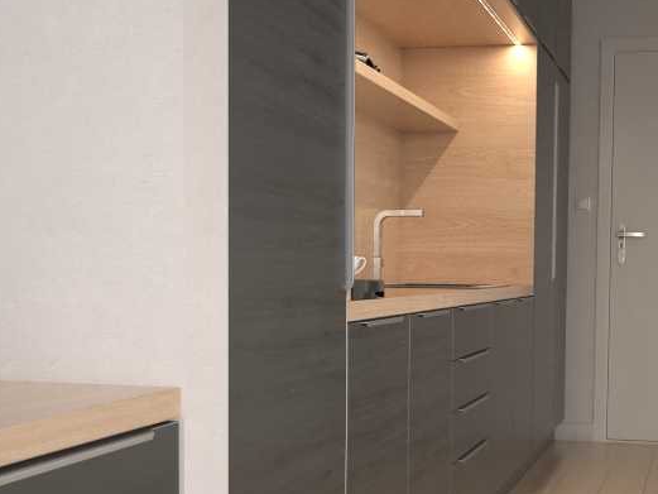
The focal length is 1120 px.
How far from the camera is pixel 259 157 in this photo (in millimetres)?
1859

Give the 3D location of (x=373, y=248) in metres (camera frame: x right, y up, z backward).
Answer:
(0.17, -0.01, -4.30)

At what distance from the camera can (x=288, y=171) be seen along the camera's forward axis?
1984mm

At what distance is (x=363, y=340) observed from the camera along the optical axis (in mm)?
2403

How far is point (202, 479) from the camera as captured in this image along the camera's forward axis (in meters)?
1.64

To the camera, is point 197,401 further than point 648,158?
No

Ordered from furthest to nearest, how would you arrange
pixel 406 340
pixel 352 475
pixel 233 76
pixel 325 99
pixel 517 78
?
pixel 517 78, pixel 406 340, pixel 352 475, pixel 325 99, pixel 233 76

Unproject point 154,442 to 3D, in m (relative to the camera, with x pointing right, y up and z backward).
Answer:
(-0.23, -0.26, -1.51)

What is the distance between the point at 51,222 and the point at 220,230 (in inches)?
9.4

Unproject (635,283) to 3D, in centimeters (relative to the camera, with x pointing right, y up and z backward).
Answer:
(162, -19, -580)

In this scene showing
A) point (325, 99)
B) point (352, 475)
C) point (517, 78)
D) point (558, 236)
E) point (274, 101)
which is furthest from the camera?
point (558, 236)

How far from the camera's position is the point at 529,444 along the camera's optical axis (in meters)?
4.72

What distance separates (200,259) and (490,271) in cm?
331

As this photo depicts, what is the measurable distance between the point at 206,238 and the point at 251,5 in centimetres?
41

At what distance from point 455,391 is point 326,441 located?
118cm

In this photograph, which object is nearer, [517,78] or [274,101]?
[274,101]

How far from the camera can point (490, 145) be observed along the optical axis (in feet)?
15.9

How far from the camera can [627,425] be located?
19.0 feet

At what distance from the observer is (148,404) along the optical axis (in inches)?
58.9

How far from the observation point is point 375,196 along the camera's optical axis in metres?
4.58

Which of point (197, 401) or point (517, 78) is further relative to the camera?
point (517, 78)

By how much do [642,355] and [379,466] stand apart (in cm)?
361

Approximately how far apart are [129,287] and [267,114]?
0.43m
